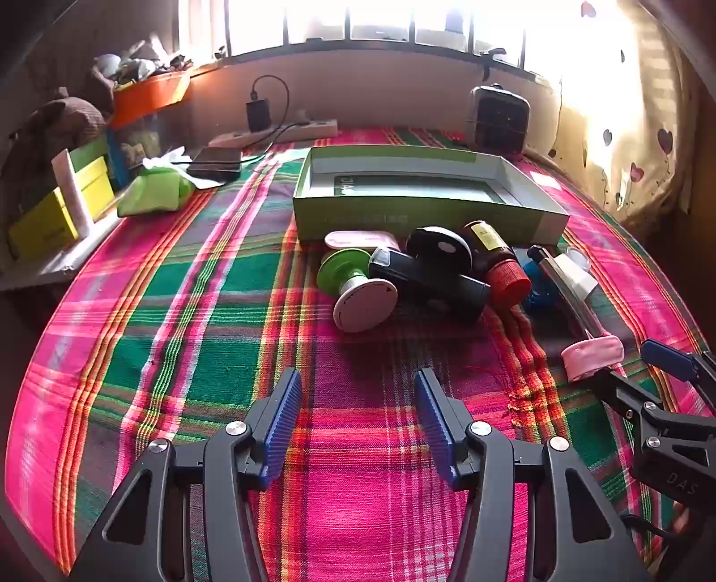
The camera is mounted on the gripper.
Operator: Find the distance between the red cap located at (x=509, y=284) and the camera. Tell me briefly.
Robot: Roughly 14.0 centimeters from the viewpoint.
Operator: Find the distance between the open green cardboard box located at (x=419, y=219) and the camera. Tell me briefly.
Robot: Roughly 19.4 centimeters from the viewpoint.
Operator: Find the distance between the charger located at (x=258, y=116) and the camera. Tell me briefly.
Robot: Roughly 42.1 centimeters from the viewpoint.
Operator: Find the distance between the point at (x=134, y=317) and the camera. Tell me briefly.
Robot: Roughly 15.4 centimeters from the viewpoint.
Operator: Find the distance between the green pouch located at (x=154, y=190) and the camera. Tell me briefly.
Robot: Roughly 23.5 centimeters from the viewpoint.
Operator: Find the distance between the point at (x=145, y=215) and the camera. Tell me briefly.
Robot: Roughly 26.5 centimeters from the viewpoint.
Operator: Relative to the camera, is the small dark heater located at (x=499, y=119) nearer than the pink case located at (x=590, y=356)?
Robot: No
